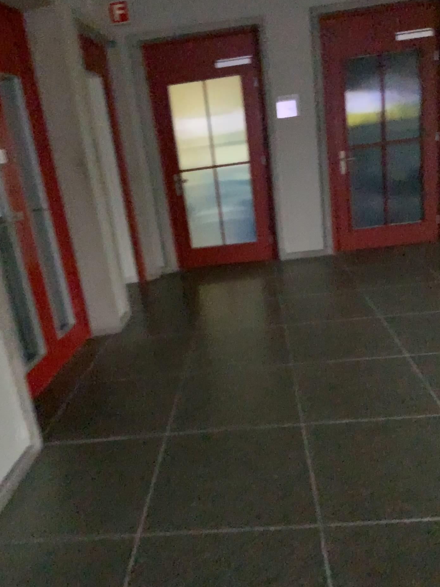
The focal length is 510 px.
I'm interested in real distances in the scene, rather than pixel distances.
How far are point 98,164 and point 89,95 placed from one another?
557 mm

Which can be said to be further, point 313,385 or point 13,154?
point 13,154

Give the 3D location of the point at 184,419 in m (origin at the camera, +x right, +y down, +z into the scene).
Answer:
(-0.19, 0.67, 2.72)

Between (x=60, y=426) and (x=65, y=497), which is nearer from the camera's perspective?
(x=65, y=497)

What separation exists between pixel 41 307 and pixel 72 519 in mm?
1668

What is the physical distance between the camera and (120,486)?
88.4 inches

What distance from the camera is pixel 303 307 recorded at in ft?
13.4

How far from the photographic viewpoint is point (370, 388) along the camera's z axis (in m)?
2.78

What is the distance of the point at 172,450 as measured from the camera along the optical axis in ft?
8.04

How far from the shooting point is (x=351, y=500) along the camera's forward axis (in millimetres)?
1995

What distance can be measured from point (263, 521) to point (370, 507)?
409mm

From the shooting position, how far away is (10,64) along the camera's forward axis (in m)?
3.26

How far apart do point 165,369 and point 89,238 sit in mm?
1259

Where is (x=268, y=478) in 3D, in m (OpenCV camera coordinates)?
(0.20, 0.78, 2.17)

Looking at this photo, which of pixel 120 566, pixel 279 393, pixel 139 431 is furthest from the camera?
pixel 279 393

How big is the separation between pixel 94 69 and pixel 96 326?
7.49 ft

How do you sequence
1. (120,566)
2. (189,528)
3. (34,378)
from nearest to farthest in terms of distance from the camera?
1. (120,566)
2. (189,528)
3. (34,378)

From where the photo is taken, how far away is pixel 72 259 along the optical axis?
391 centimetres

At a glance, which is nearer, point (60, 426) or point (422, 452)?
point (422, 452)

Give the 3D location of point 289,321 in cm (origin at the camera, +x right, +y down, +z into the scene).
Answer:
(52, 21, 384)

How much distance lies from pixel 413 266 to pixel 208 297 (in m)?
1.93

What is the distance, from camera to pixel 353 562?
1722 mm

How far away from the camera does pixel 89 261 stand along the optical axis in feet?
12.9
